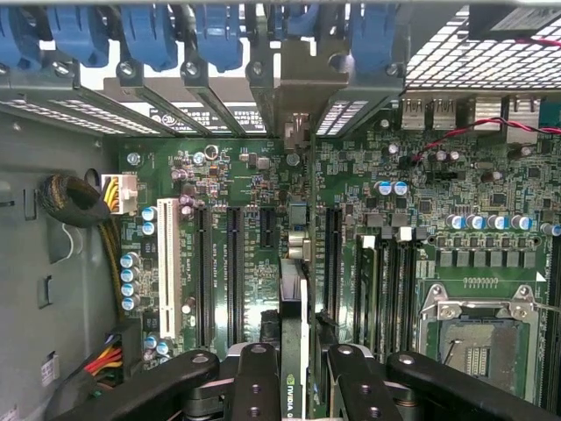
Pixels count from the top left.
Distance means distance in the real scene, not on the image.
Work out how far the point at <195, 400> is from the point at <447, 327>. ~184 mm
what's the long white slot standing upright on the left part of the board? It's an expansion card slot, and it looks like a PCI one.
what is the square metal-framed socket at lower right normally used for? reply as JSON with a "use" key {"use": "holding a processor and connecting it to the motherboard"}
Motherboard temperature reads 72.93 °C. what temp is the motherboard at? 72.93 °C
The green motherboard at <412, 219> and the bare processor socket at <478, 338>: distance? Just about 88 mm.
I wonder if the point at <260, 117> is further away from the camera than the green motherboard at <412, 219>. nope
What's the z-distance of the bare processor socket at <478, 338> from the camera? It's roughly 220 mm from the lens.
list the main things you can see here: A green motherboard in a metal case, a black gripper holding a card, a CPU socket, expansion slots, capacitors, blue plastic clips and some cables.
